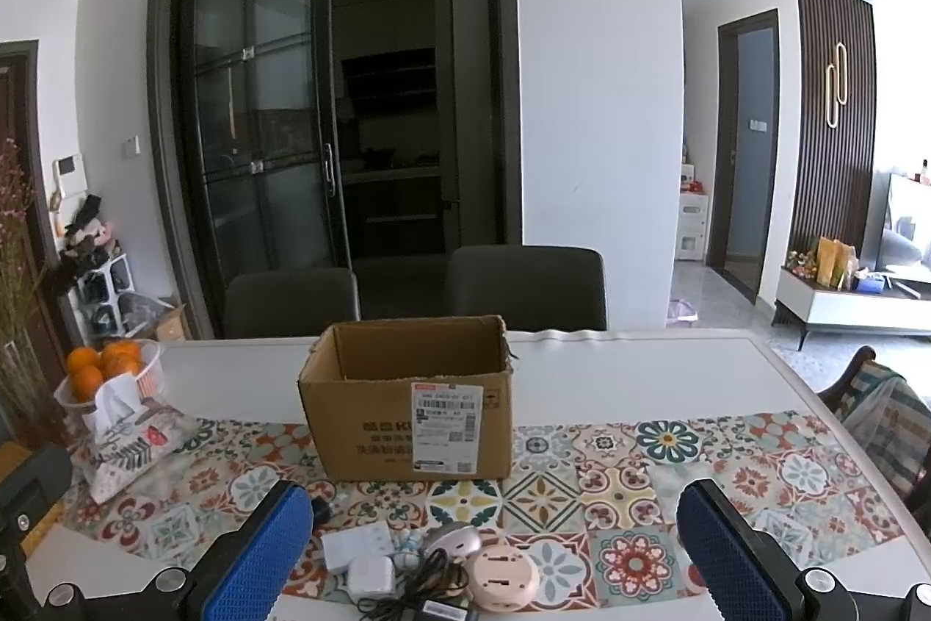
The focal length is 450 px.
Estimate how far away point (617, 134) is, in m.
1.455
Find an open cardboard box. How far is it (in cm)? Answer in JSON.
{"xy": [413, 407], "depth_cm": 48.3}
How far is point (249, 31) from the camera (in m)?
1.313
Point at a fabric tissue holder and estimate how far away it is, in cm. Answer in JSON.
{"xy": [120, 445], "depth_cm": 49.2}
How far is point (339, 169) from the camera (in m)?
1.633
